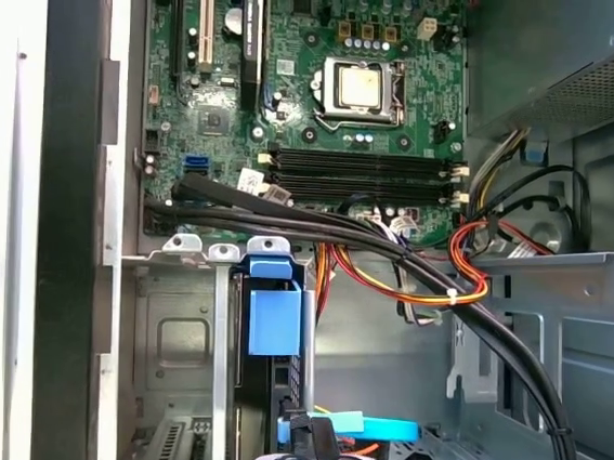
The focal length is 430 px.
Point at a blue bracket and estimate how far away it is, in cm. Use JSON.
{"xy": [275, 309], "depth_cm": 17.3}
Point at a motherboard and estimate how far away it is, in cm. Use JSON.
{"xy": [309, 103], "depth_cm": 32.1}
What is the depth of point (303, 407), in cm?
18.1
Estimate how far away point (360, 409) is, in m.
0.336
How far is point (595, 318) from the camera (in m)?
0.214
